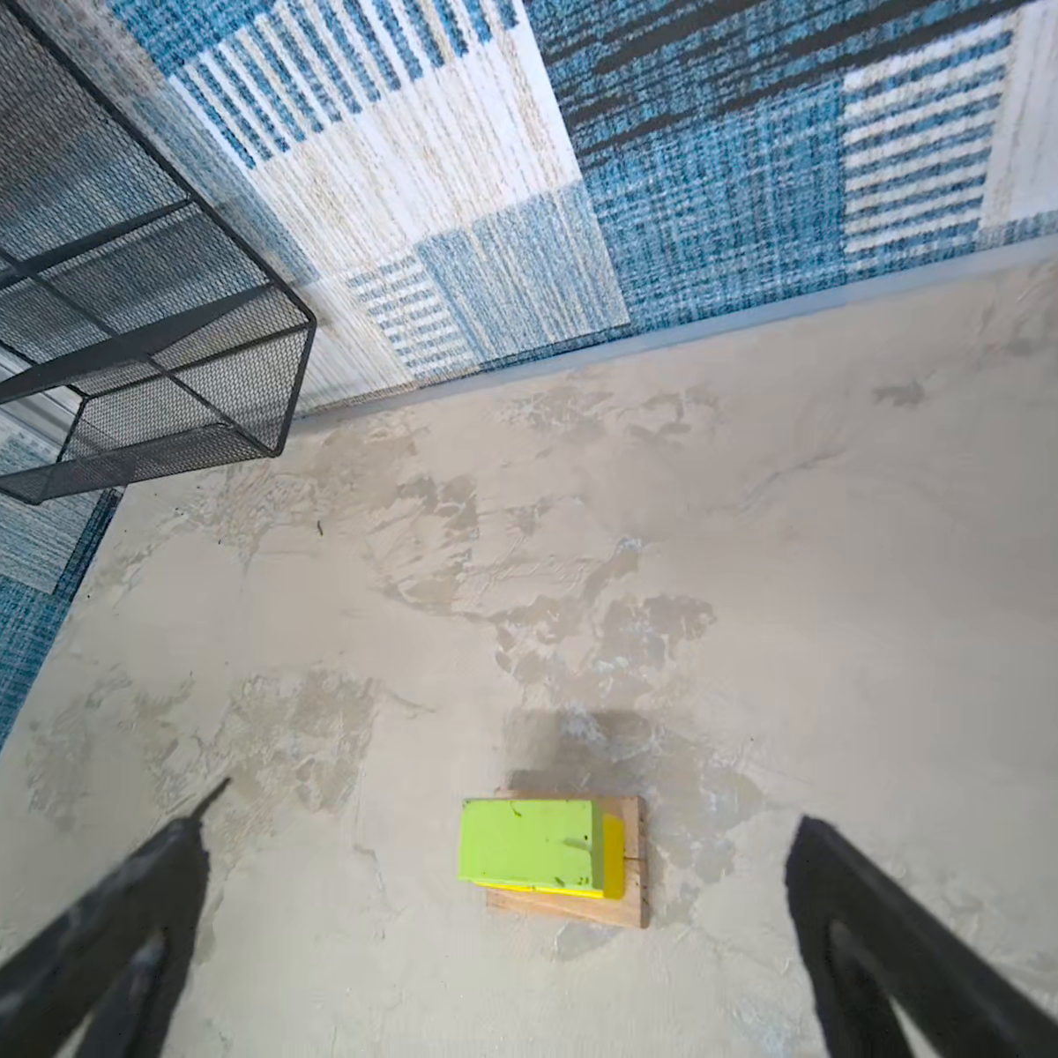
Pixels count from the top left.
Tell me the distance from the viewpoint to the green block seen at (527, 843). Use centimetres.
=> It's roughly 24.7 centimetres from the lens.
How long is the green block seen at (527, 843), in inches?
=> Approximately 2.4 inches.
